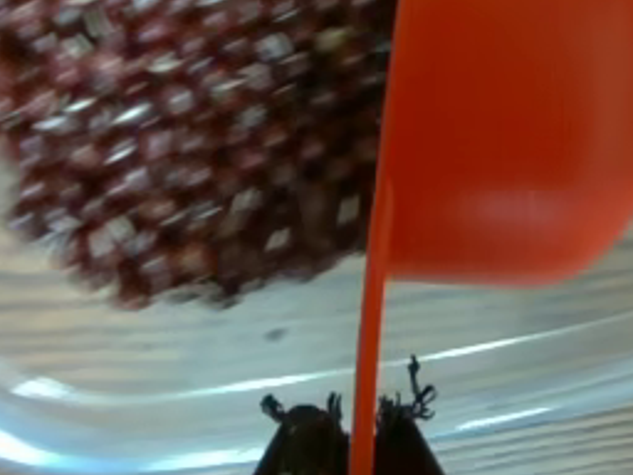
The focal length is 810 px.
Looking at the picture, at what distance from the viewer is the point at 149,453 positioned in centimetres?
23.6

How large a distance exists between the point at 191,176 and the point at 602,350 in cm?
12.2

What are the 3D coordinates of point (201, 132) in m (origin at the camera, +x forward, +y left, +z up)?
(0.149, 0.021, 0.020)

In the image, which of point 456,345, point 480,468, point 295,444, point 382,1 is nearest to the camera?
point 295,444

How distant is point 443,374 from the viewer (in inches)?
8.54

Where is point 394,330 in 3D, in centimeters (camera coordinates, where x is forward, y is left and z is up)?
(21.1, -2.1, -2.4)

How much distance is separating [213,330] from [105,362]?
0.103 ft

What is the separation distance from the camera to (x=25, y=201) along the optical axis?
0.156 meters

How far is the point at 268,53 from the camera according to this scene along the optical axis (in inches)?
5.70

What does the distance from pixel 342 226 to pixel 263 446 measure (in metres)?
0.103

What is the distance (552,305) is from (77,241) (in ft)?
0.384

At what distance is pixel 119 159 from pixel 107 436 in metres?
0.110

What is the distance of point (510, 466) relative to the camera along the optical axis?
23.1cm

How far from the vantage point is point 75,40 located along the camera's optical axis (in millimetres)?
142

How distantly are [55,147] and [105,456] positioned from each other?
0.384 ft

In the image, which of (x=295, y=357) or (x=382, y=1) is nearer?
(x=382, y=1)

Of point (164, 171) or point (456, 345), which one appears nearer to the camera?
point (164, 171)

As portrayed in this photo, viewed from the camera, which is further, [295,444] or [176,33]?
[176,33]

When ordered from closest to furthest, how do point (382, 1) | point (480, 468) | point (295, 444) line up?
point (295, 444) → point (382, 1) → point (480, 468)

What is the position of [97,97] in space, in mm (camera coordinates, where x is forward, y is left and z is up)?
(147, 40, 26)

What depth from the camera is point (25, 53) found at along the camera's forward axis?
0.142m

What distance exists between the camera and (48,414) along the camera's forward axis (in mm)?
231

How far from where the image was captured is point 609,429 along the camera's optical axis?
0.731 ft
